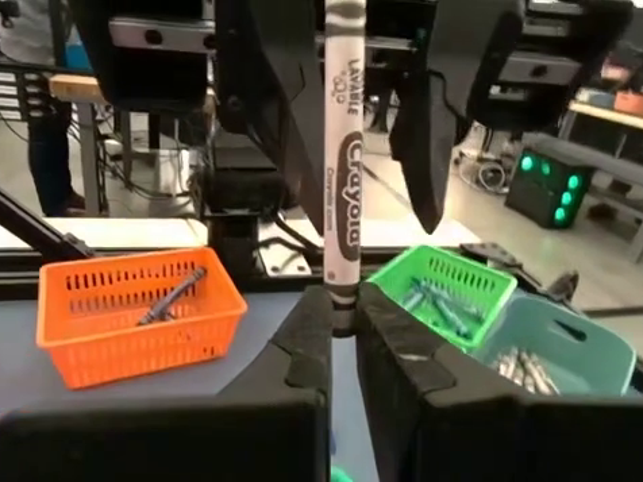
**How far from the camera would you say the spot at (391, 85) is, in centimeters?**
17.7

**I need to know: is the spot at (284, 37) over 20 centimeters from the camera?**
No.

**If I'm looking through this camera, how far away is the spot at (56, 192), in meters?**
1.731

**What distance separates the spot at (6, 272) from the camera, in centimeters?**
42.8

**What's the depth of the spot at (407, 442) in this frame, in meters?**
0.066

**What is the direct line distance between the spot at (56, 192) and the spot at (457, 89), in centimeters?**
196.4

